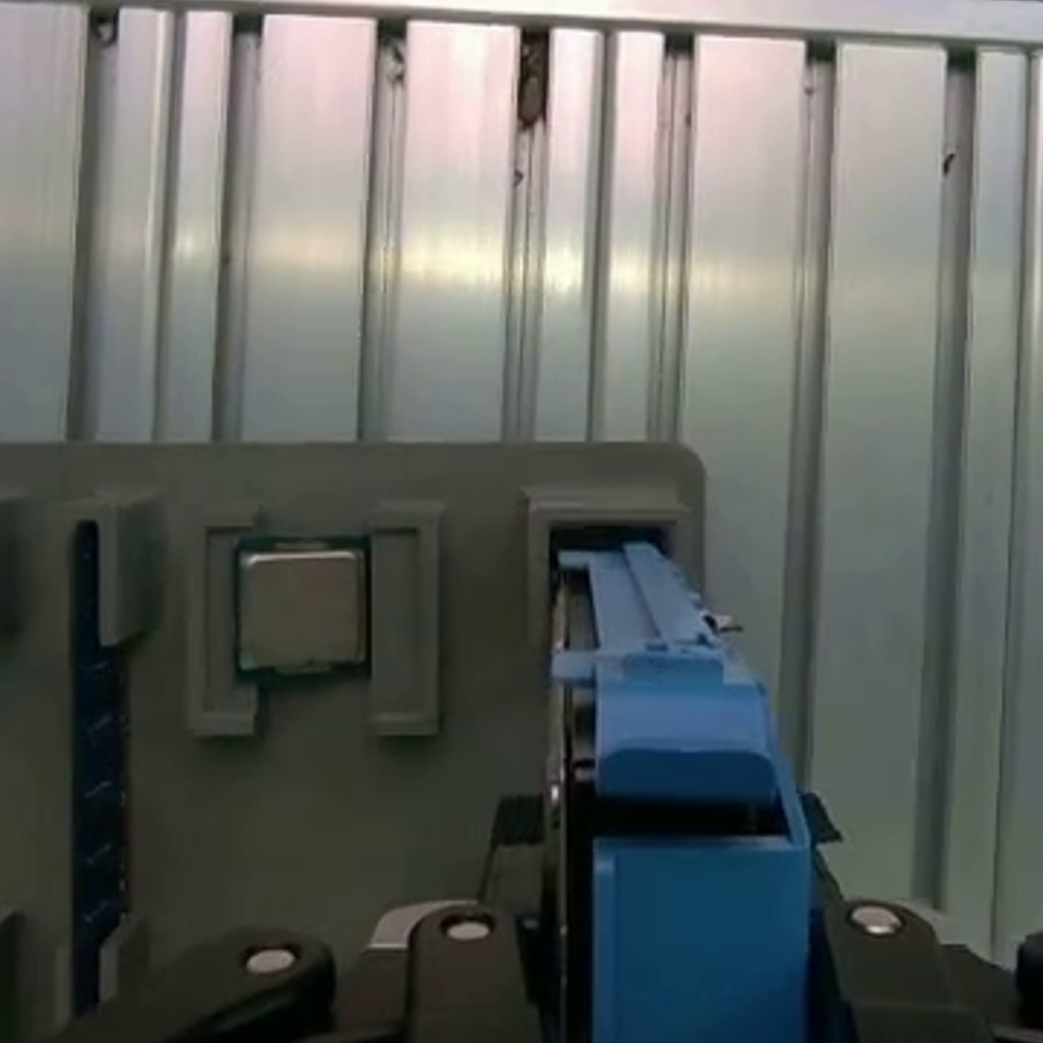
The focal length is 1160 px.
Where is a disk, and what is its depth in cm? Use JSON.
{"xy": [666, 794], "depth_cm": 11.4}
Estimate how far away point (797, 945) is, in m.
0.110
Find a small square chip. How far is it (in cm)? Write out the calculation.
Location: (300, 605)
Edges: (298, 544), (305, 672)
Size in the image = sqrt((305 - 298)**2 + (672 - 544)**2) = 128 px
True size ~ 3.3 cm
Depth = focal length * true size / size in the image = 1160 * 3.3 / 128 = 29.9 cm
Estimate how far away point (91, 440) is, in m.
0.310
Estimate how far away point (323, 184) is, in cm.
32.0
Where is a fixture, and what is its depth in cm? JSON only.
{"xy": [33, 486], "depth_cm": 30.7}
